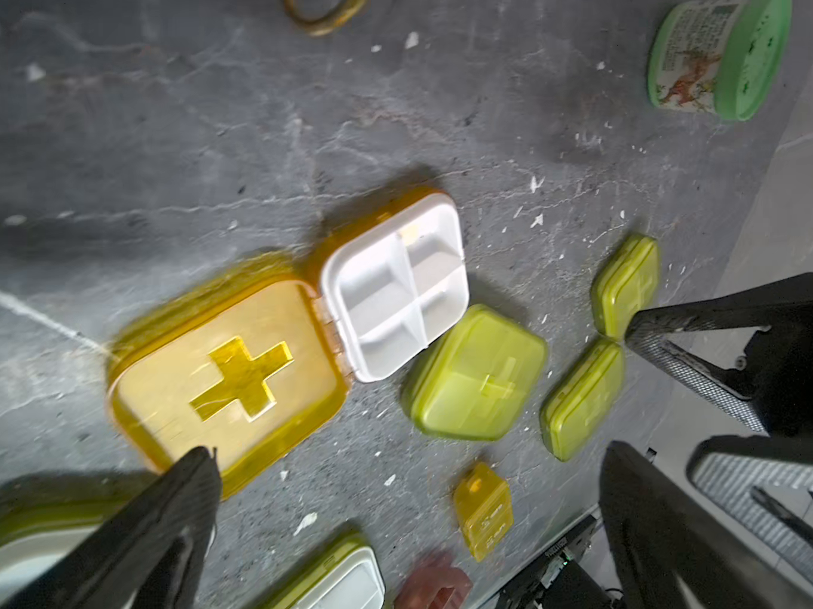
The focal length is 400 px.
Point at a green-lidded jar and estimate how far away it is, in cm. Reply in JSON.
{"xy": [721, 40], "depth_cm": 22.5}
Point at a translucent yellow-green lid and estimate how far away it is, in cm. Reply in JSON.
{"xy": [626, 284], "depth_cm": 30.2}
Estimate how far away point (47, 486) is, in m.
0.122
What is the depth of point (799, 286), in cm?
15.9
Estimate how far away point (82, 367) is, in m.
0.118
